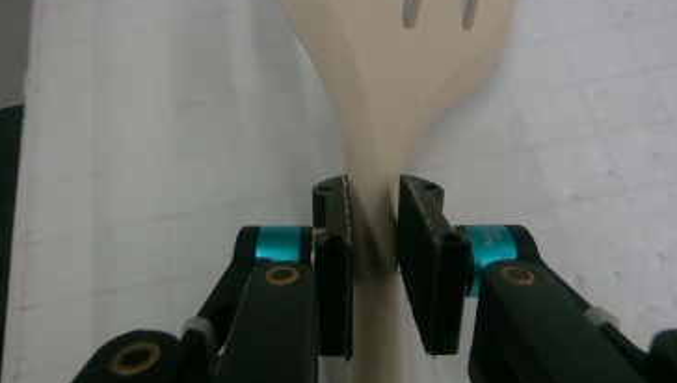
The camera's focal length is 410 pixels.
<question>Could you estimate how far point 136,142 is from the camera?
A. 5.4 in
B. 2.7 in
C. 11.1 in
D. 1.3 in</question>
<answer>A.</answer>
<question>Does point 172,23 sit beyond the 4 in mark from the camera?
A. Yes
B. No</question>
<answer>A.</answer>
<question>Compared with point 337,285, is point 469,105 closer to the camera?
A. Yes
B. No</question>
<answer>B.</answer>
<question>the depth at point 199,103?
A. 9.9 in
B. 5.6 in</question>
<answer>B.</answer>
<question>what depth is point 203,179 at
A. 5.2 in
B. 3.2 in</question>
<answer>A.</answer>
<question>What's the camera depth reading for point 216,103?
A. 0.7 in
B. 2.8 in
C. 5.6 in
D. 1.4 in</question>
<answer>C.</answer>
